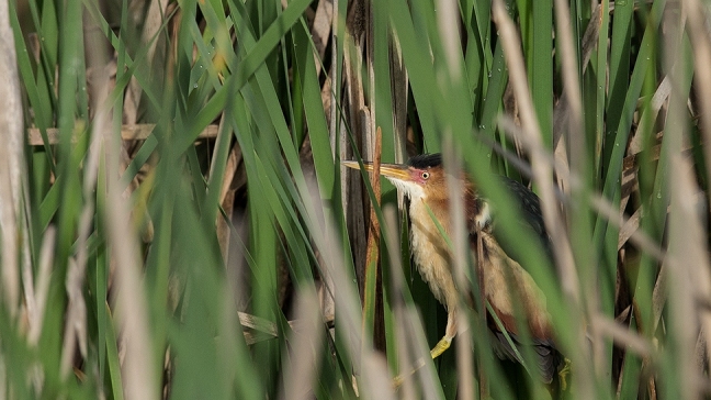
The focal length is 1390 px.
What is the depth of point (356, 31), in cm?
93.5
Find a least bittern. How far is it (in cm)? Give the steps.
Position in the image: (489, 259)
Edge pixels: (408, 163), (555, 371)
Size in pixels = sqrt((555 - 408)**2 + (371 - 163)**2) = 255 px
True size ~ 19.0 cm
Depth = focal length * true size / size in pixels = 1390 * 19.0 / 255 = 103.6 cm
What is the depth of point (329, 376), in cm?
84.3
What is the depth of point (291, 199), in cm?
86.1
